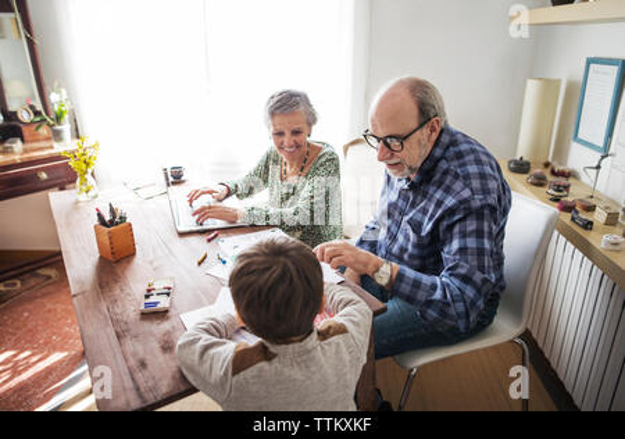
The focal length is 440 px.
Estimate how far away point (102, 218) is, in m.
1.35
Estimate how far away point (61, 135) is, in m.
2.56
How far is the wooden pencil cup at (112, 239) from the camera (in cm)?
135.4
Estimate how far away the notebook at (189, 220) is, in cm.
164.3
